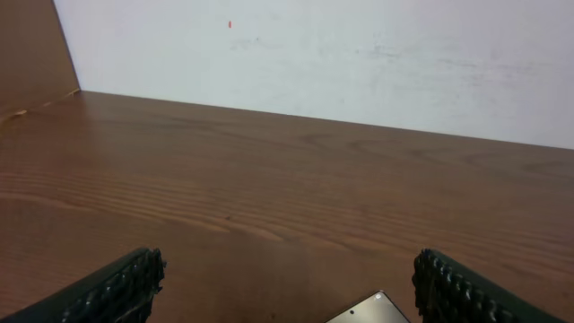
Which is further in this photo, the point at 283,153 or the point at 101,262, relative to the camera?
the point at 283,153

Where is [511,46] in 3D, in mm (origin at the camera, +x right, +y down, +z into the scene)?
(389, -203, 505)

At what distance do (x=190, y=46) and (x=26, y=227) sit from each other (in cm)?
40.4

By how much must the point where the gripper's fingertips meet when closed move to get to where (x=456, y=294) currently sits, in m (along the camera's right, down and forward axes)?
(0.044, 0.001, -0.021)

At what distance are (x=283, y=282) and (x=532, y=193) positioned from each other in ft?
1.35

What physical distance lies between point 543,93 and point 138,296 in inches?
27.95

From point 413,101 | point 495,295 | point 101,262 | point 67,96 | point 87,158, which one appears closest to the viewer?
point 495,295

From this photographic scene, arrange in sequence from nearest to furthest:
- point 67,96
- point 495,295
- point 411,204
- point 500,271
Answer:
point 495,295, point 500,271, point 411,204, point 67,96

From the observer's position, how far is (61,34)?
585 mm

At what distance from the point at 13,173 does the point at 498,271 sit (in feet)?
1.96

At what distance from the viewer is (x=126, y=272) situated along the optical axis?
0.08 metres

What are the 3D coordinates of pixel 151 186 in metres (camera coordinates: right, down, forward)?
(-0.181, 0.032, 0.380)

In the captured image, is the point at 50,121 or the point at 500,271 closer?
the point at 500,271

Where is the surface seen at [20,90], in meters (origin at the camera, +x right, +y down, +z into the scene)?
(-0.487, -0.129, 0.522)

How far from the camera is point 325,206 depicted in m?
0.37

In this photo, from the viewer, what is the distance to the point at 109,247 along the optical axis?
0.960 ft

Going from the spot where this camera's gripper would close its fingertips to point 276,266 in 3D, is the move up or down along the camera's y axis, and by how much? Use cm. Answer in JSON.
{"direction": "down", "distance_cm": 7.0}

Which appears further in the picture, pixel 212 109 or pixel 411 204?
pixel 212 109

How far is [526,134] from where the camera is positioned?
58.3 cm

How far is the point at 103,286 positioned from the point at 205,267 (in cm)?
22.7

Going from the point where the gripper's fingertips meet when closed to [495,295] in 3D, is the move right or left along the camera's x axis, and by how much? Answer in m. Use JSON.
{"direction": "right", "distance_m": 0.047}

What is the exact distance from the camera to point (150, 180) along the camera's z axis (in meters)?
0.39

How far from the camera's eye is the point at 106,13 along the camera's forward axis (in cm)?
55.4

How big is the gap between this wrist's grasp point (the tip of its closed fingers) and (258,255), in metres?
0.22

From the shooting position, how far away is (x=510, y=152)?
0.55 metres

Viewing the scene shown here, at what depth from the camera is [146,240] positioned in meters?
0.30

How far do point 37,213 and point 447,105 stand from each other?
664mm
